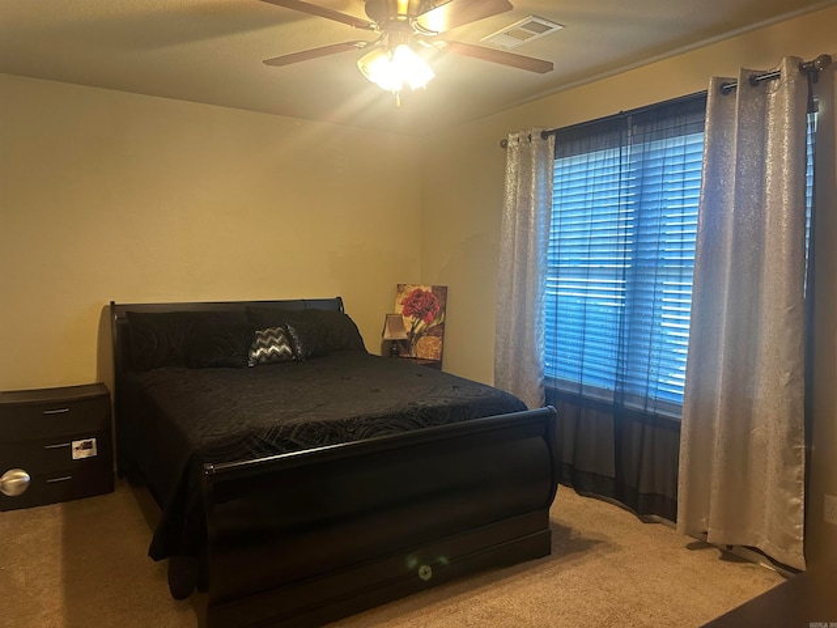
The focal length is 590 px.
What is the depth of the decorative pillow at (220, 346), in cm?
355.9
